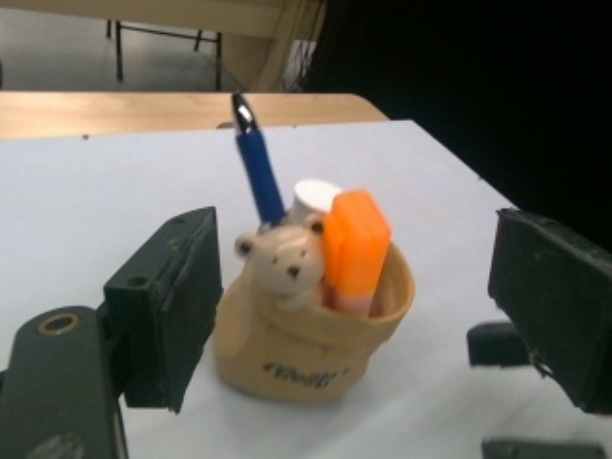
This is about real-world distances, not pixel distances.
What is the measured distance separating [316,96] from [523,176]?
72.1 cm

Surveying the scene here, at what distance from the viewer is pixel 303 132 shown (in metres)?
0.433

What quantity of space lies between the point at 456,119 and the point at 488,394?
1034 millimetres

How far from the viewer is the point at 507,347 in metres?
0.207

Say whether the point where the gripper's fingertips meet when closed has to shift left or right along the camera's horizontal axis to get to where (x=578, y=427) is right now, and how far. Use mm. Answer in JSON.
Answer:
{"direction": "right", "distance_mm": 163}

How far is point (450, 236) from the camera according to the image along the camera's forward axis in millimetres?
379

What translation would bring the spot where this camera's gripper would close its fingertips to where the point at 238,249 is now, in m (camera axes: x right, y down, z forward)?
(-0.037, 0.006, 0.046)

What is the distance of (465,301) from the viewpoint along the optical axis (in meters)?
0.318

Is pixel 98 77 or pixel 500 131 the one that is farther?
pixel 98 77

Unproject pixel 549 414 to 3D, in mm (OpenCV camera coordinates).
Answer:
(157, 119, 262)

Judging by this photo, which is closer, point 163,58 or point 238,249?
point 238,249

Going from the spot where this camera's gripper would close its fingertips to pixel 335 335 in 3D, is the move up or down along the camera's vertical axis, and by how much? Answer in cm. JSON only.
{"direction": "down", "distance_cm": 4.2}

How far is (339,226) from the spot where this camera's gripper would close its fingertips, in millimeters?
38

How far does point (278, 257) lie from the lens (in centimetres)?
15.0

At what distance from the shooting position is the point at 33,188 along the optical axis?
0.873ft

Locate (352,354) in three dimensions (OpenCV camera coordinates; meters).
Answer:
(0.021, 0.056, 0.184)

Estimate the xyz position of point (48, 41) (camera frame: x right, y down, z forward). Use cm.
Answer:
(-111.0, -81.4, 180.0)

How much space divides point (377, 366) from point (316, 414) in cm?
5.3

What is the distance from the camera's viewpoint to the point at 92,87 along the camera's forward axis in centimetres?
164.2

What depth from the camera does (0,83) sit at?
4.764 ft

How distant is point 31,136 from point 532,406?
1.359 ft

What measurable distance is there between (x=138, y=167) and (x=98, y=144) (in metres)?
0.037

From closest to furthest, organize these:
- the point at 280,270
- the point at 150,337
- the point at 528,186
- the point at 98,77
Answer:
the point at 150,337 < the point at 280,270 < the point at 528,186 < the point at 98,77

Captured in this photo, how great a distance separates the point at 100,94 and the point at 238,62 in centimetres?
169.8

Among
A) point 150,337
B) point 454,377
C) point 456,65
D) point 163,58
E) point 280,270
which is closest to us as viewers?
point 150,337

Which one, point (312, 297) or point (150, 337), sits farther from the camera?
point (312, 297)

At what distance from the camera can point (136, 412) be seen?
19.0cm
